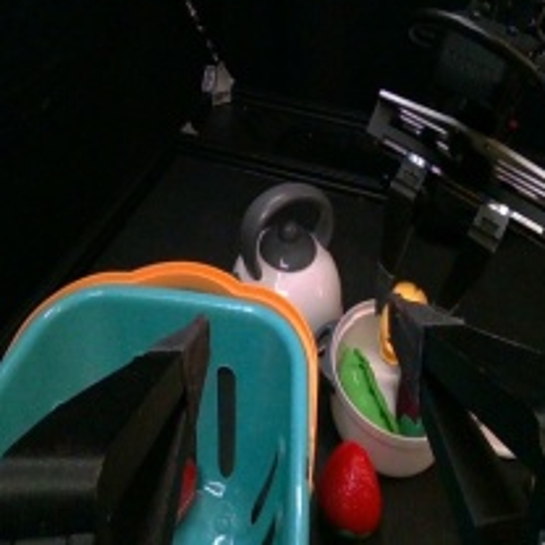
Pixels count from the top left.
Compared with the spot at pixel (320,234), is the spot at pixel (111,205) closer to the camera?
no
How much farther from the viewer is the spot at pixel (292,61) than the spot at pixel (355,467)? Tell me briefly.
By about 45.8 centimetres.
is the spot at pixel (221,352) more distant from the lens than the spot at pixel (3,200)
no
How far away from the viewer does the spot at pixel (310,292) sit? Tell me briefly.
Approximately 39.9 centimetres.
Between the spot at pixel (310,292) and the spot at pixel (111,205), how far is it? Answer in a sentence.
I get 29.5 centimetres.
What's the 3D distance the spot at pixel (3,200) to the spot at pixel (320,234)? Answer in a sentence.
I'd say 30.8 centimetres.
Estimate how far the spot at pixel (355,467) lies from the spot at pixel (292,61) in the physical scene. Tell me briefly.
approx 61.4 centimetres
